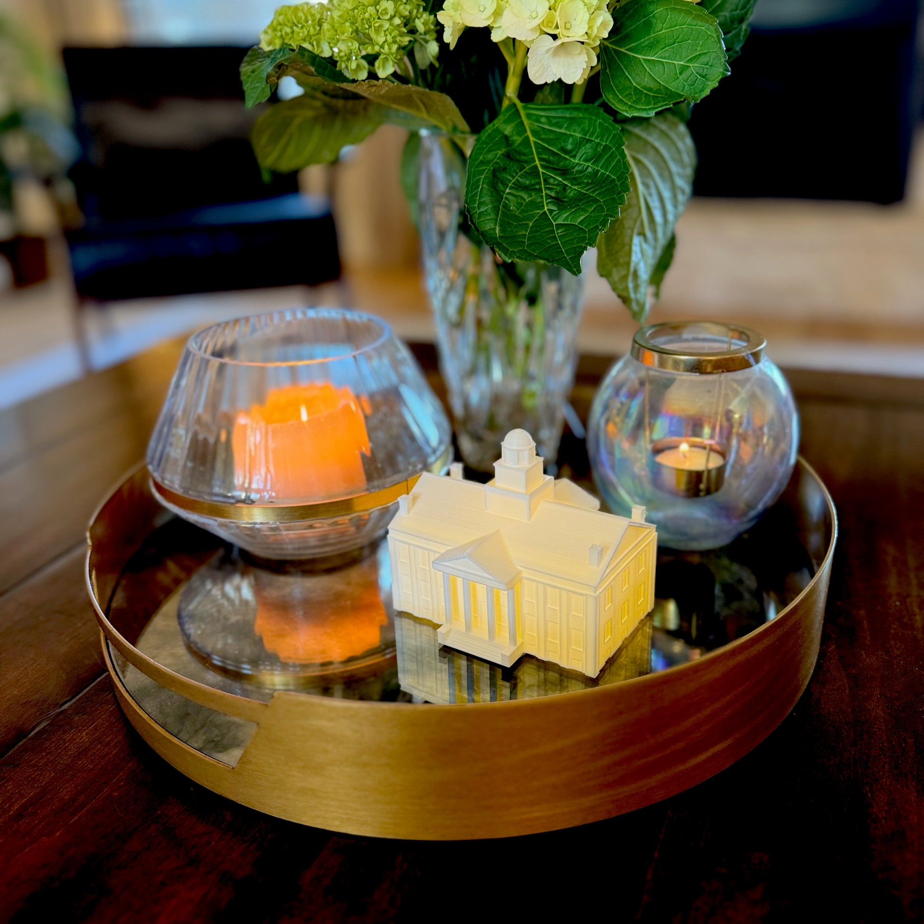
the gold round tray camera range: 607 millimeters
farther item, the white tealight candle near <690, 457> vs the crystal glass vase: The crystal glass vase
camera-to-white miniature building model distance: 676 millimeters
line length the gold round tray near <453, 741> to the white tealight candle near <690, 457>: 258 millimeters
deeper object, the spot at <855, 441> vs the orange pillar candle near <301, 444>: The spot at <855, 441>
